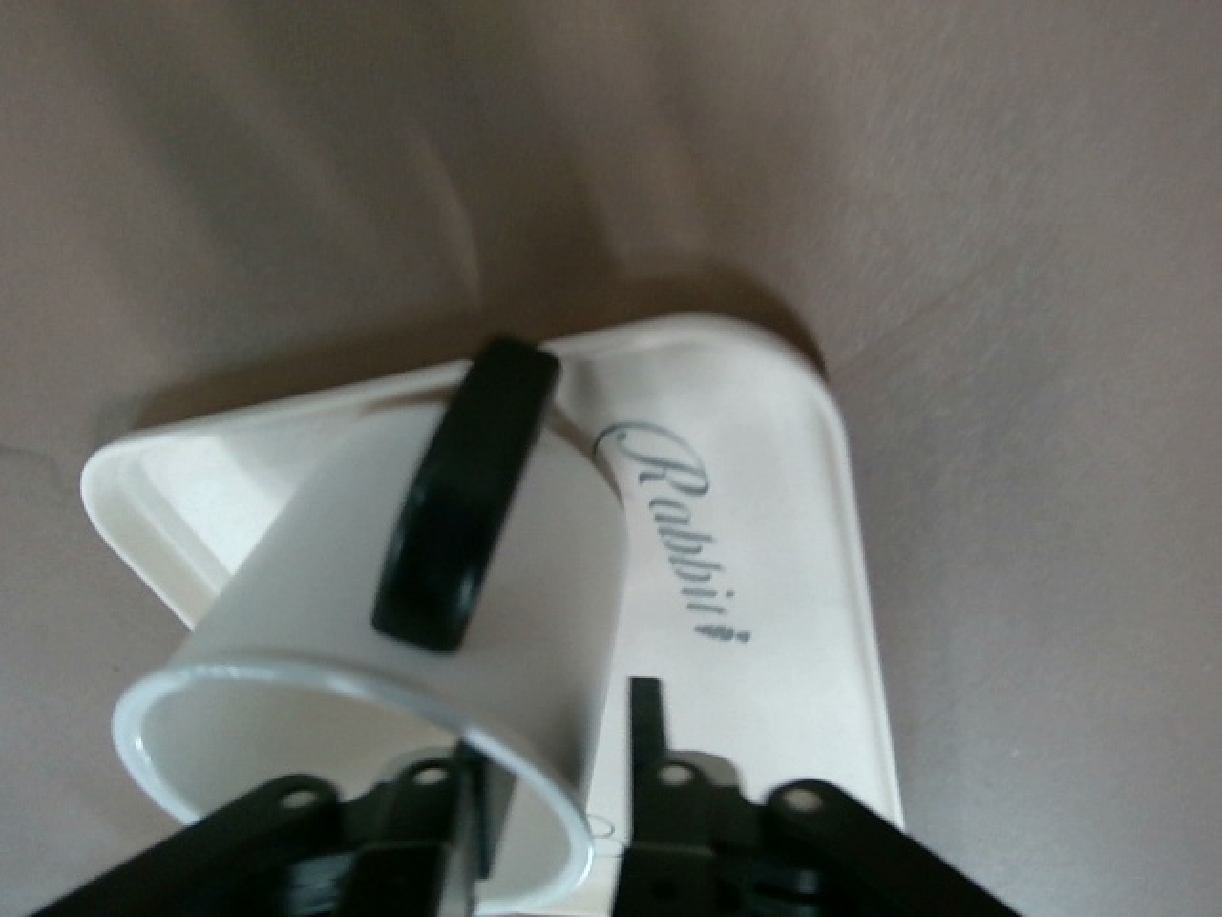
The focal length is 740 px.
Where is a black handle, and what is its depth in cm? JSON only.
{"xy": [461, 495], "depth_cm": 11.5}
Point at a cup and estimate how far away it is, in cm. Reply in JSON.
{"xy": [287, 682], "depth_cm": 11.4}
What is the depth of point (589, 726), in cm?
14.2
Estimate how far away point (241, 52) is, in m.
0.143
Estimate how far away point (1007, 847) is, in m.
0.284
